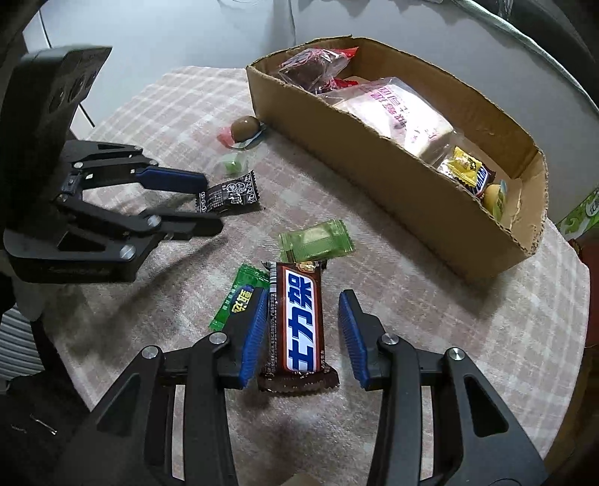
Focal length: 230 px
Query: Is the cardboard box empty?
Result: No, there are several packaged items in it.
Query: How far apart are the brown chocolate bar seen at <298, 322> and the checked cloth seen at <468, 337> in real space, point to point in centimetres?
Result: 12.0 cm
Query: which one is more distant pixel <350, 330> or the checked cloth seen at <468, 337>
Result: The checked cloth seen at <468, 337>
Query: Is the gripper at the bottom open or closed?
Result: It is open.
Query: Pixel <476, 330> — depth in centimetres?
Result: 11.8 cm
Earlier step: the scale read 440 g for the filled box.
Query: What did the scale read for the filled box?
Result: The scale read 440 g.
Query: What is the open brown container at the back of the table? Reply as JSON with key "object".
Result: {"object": "cardboard box"}
Query: farther from camera: pixel <156, 188> or the brown chocolate bar seen at <298, 322>?
Result: Pixel <156, 188>
